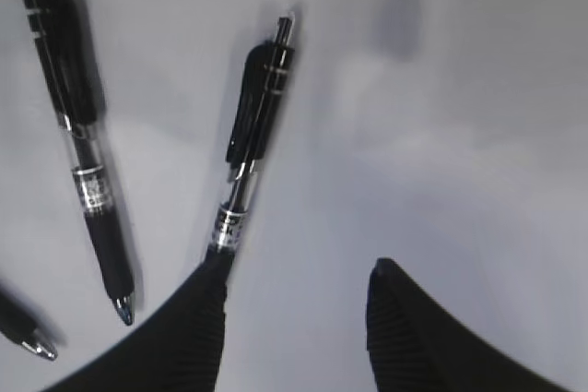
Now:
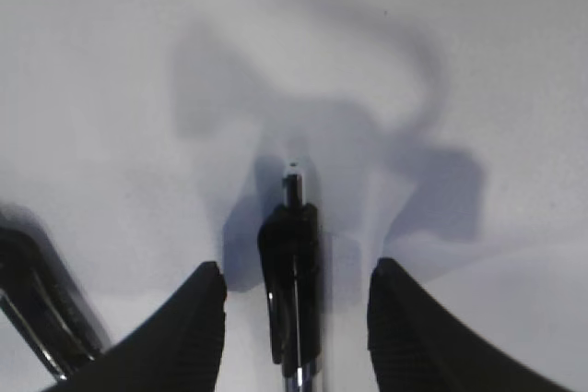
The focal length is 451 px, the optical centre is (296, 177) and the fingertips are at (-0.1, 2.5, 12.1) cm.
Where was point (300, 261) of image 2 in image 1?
[272, 78]
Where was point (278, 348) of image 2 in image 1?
[233, 149]
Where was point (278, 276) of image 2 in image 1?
[252, 87]
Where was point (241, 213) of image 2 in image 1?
[239, 37]
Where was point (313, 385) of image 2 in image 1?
[249, 180]
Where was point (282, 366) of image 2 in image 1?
[231, 163]
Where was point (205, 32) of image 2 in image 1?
out of view
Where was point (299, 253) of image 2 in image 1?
[273, 72]
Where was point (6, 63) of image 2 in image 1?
out of view
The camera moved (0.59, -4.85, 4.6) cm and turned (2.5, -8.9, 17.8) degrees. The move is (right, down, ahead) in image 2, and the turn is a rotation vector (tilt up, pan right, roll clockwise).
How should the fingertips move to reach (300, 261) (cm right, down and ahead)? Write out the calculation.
Same point in image 1: (272, 78)
Lens distortion: small
Without the rotation = (272, 78) rotated by (-2.5, 8.9, -17.8) degrees = (315, 99)
Shift in y = 99 - 261 = -162 px
Pixels from centre = 99 - 177 = -78 px
Depth = (focal length × move down - pixels from centre × move ahead) / shift = (451 × (-4.85) - (-78) × 4.6) / (-162) = (-2187.35 - (-358.8)) / (-162) = -1828.55 / (-162) = 11.3 cm
Right of the camera = (x - centre x) × depth / focal length = (300 - 296) × 11.3 / 451 = 0.1 cm
Down from the camera = (y - centre y) × depth / focal length = (261 - 177) × 11.3 / 451 = 2.1 cm
From the fingertips = (right, down, depth) - fingertips = (0.1, 2.1, 11.3) - (-0.1, 2.5, 12.1) = (0.2, -0.4, -0.8) cm
Would closing now pinch that exact spot? yes
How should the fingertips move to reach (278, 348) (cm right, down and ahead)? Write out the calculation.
Same point in image 1: (233, 149)
Lens distortion: small
Without the rotation = (233, 149) rotated by (-2.5, 8.9, -17.8) degrees = (300, 178)
Shift in y = 178 - 348 = -170 px
Pixels from centre = 178 - 177 = 1 px
Depth = (focal length × move down - pixels from centre × move ahead) / shift = (451 × (-4.85) - 1 × 4.6) / (-170) = (-2187.35 - 4.6) / (-170) = -2191.95 / (-170) = 12.9 cm
Right of the camera = (x - centre x) × depth / focal length = (278 - 296) × 12.9 / 451 = -0.5 cm
Down from the camera = (y - centre y) × depth / focal length = (348 - 177) × 12.9 / 451 = 4.9 cm
From the fingertips = (right, down, depth) - fingertips = (-0.5, 4.9, 12.9) - (-0.1, 2.5, 12.1) = (-0.4, 2.4, 0.8) cm
Would closing now pinch that exact spot? no
